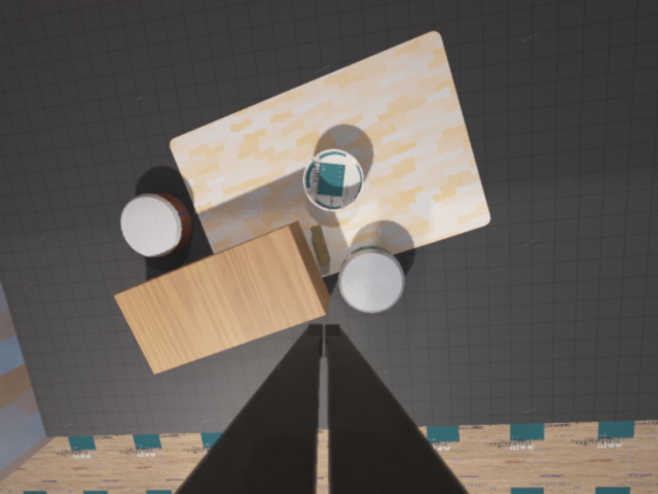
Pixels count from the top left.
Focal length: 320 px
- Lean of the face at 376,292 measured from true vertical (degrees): 90 degrees
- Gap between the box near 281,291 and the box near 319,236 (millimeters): 10 millimetres
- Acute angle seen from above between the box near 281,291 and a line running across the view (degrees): 22 degrees
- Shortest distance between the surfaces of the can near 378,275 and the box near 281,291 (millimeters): 22 millimetres
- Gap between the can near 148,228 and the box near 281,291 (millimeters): 24 millimetres
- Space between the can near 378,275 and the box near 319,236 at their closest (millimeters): 17 millimetres
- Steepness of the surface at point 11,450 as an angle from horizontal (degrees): 90 degrees
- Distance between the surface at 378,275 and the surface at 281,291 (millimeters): 124 millimetres
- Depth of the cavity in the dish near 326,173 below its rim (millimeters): 25 millimetres
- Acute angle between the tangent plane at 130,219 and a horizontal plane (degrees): 0 degrees
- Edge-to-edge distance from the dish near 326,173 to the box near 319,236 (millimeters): 23 millimetres
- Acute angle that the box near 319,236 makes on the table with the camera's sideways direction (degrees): 74 degrees
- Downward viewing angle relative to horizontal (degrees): 78 degrees
